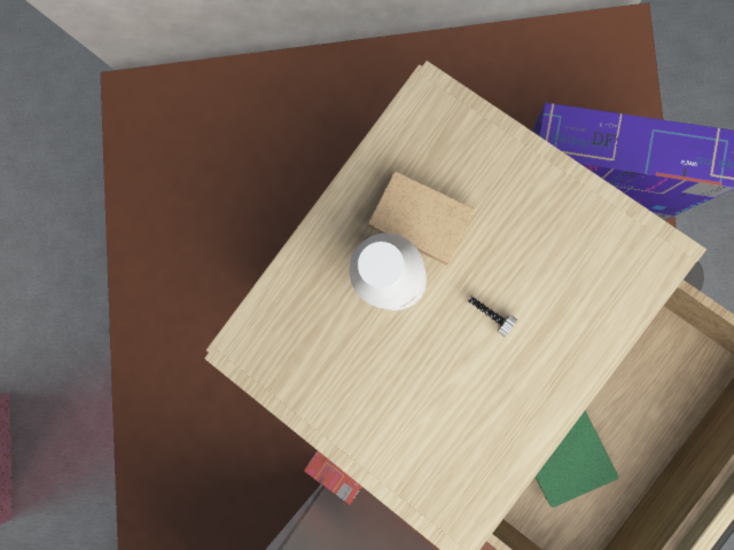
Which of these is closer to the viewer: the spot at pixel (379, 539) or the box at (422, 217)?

the box at (422, 217)

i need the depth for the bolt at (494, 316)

508mm

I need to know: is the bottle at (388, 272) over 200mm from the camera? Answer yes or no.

yes

